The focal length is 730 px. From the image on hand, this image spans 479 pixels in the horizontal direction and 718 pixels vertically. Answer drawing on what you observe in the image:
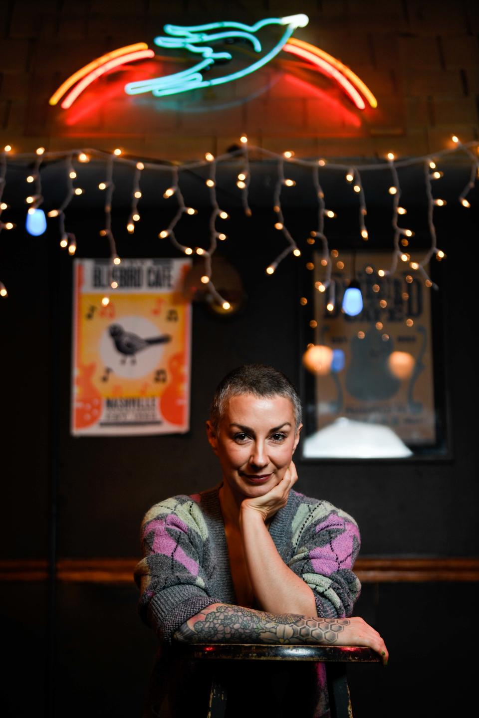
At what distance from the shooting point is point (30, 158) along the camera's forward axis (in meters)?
3.72

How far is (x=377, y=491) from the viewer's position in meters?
4.19

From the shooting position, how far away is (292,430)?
83.7 inches

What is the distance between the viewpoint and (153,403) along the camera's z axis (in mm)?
4262

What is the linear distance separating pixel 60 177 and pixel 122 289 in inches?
29.7

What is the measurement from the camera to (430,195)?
3.95 meters

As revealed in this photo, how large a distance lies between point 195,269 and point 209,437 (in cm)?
221

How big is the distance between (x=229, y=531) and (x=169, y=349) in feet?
7.23

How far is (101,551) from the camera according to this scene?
13.6ft

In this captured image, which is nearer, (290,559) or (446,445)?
(290,559)

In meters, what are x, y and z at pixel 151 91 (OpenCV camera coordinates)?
(-0.46, -1.42, 3.89)

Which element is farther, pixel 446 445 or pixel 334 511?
pixel 446 445

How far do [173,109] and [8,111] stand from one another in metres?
0.87

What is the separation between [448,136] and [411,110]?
0.25 metres

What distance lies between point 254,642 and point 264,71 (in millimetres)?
3109

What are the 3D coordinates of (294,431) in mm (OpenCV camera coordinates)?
(160, 212, 2145)

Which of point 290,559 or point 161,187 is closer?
point 290,559

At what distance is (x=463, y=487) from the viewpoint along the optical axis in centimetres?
421

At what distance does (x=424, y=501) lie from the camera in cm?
419

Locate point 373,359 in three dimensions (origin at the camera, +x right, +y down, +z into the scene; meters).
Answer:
(0.79, 0.00, 4.29)

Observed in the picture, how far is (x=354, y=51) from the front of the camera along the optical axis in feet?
12.9
